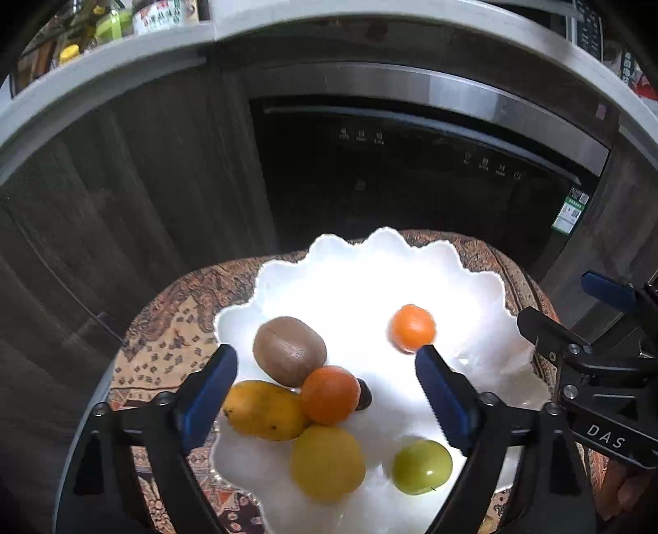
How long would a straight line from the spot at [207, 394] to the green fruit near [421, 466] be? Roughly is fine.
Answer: 15 centimetres.
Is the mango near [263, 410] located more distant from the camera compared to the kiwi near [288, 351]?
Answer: No.
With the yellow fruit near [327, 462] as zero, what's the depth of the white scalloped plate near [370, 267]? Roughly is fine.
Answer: 12 centimetres.
